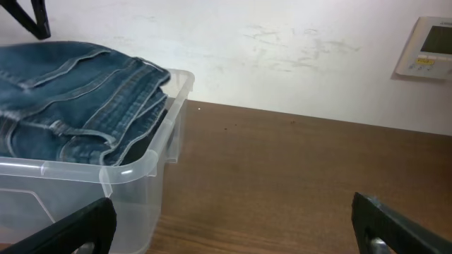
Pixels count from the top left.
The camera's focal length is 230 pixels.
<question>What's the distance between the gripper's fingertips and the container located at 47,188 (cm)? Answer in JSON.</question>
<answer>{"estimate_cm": 15.5}</answer>
